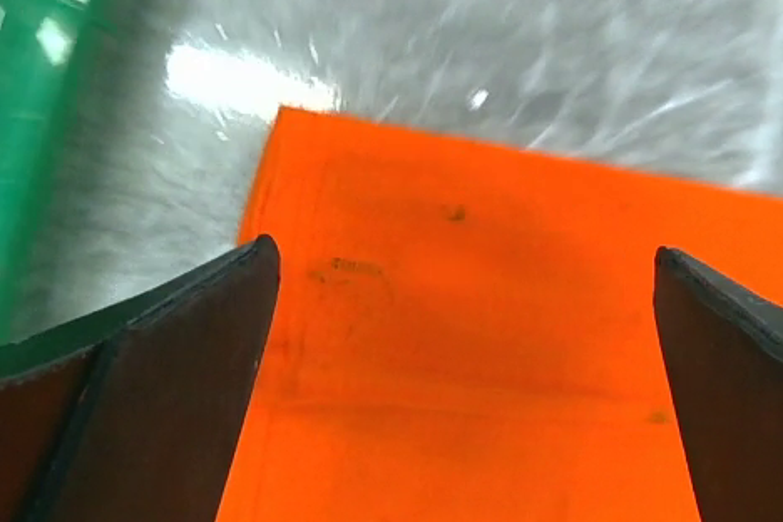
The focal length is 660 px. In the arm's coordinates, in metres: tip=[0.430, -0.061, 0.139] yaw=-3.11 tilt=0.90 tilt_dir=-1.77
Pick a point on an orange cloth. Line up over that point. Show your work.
Orange cloth: pixel (460, 419)
Where the gripper would land: (392, 221)
Gap right in the image ≈ 0.030 m
Gap up in the image ≈ -0.086 m
Image right, in the arm's axes = (cos(yaw), sin(yaw)) = (cos(-3.11), sin(-3.11)) = (-1.000, -0.032)
Image up, in the arm's axes = (-sin(yaw), cos(yaw)) = (0.032, -1.000)
Move = gap right × image right + gap up × image up = 0.030 × (-1.000, -0.032) + (-0.086) × (0.032, -1.000) = (-0.033, 0.085) m
Goal = tip + move = (0.430, -0.061) + (-0.033, 0.085) = (0.397, 0.024) m
Length of the move = √((-0.033)² + 0.085²) = 0.091 m
Lined up already (within 0.02 m)? 0.091 ≥ 0.02, so no
